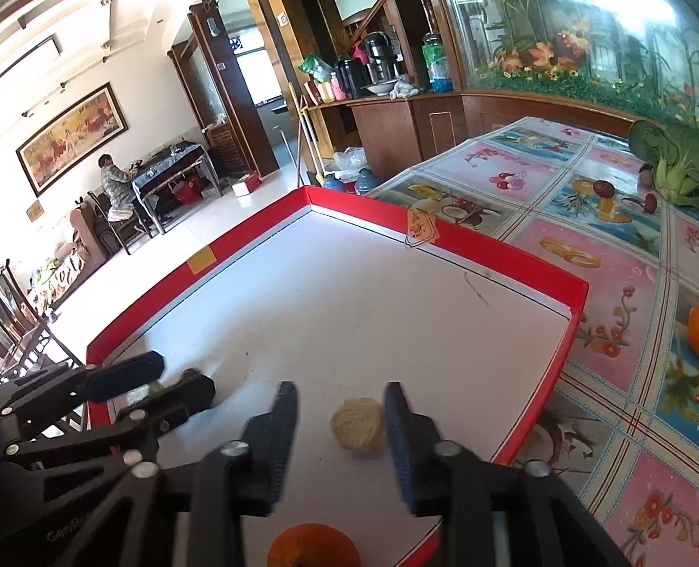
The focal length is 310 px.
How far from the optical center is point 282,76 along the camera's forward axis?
183.8cm

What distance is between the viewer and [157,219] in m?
3.021

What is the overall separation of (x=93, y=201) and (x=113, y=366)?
181.66 inches

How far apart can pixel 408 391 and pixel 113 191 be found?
3.730 metres

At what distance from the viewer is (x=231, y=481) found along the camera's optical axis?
0.060m

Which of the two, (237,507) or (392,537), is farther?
(392,537)

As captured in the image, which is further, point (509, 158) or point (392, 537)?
point (509, 158)

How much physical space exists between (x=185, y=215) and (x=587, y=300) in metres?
3.913

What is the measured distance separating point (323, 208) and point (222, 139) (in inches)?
164.64

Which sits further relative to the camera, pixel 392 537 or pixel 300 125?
pixel 300 125

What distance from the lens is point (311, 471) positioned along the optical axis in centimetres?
11.8

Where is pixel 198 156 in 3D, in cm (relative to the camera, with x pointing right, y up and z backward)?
(-174.9, 153.5, -309.5)

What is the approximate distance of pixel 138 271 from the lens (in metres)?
2.448

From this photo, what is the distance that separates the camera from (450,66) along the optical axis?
1.084 metres

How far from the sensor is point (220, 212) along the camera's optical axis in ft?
9.579

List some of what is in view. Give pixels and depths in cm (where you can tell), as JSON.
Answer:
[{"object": "pale cream round fruit", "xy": [358, 426], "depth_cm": 11.9}, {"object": "flowered tablecloth", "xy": [609, 271]}, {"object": "leafy green vegetable", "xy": [680, 165]}, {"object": "orange", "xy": [312, 562], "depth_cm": 6.7}]

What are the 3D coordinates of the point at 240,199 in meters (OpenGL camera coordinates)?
(-1.146, 0.915, -3.064)

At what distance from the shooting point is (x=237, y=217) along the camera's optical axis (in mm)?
2640
